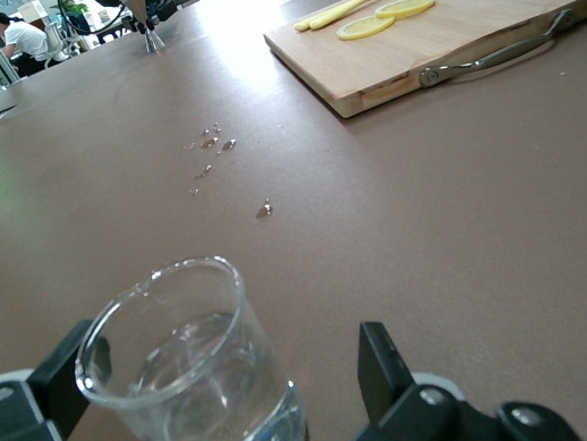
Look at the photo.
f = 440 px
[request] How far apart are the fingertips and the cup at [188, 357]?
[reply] It's 2.0 cm.
